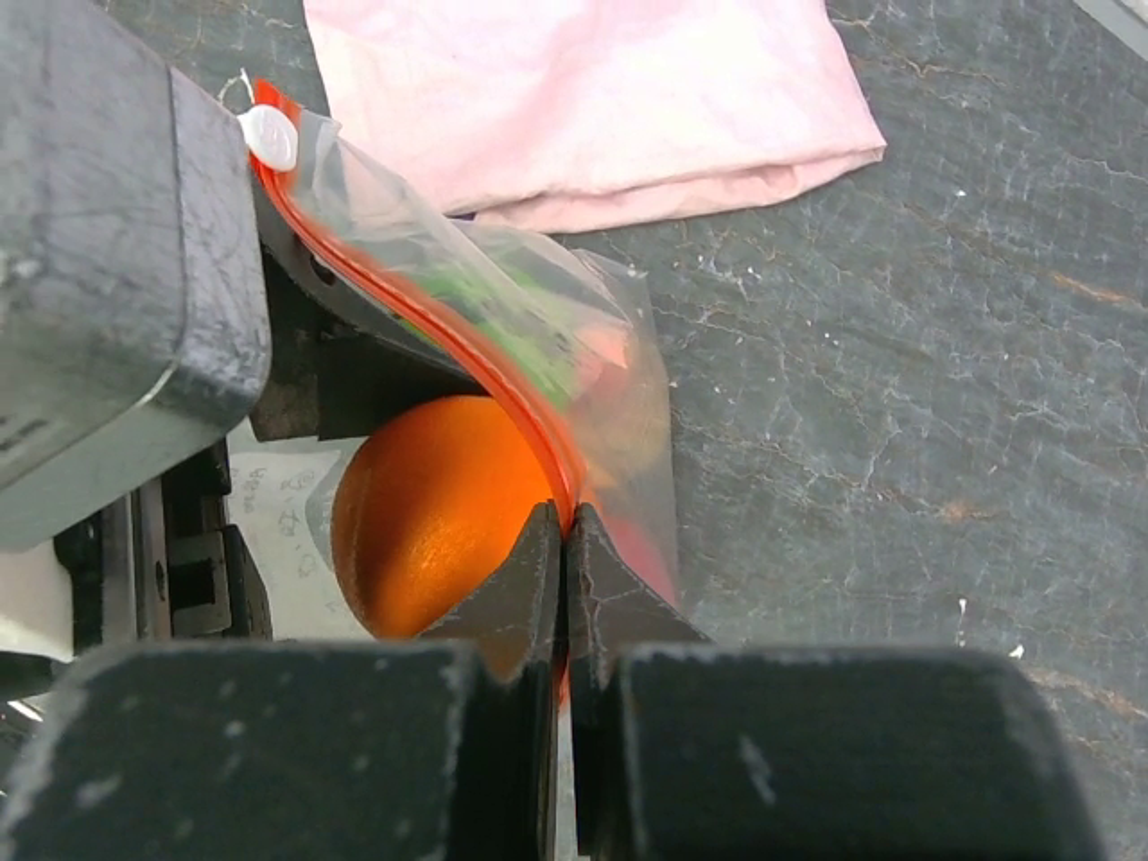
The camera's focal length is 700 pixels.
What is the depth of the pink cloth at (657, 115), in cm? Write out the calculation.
True size ≈ 30.6 cm
Endpoints: (332, 115), (870, 115)
Size in pixels = 870 − 332 = 538 px
Depth = focal length × true size / size in pixels = 700 × 30.6 / 538 = 39.8 cm
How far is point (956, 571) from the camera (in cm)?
42.5
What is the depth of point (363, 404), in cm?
19.7
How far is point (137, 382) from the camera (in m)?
0.062
